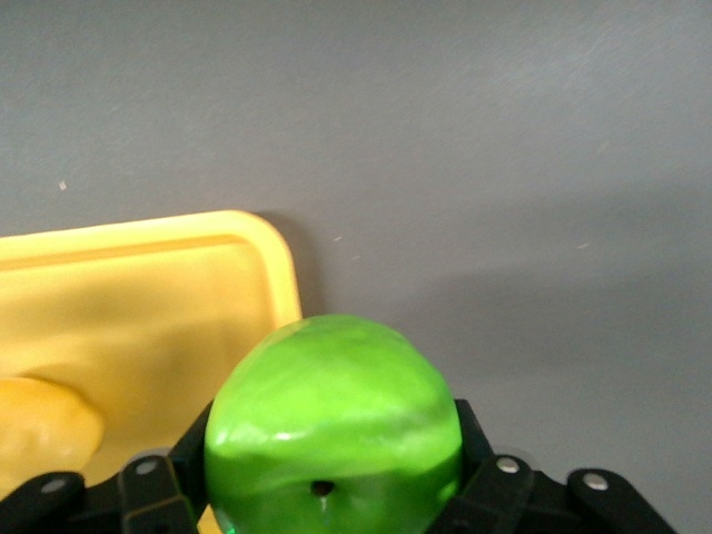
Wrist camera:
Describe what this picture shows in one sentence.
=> A black gripper holds a shiny green apple-like fruit over a grey surface, beside a yellow tray with a rounded yellow object in it.
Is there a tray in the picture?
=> Yes, a yellow one.
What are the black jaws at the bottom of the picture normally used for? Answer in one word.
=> Gripping
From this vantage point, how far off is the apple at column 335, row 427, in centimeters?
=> 12.1 cm or so.
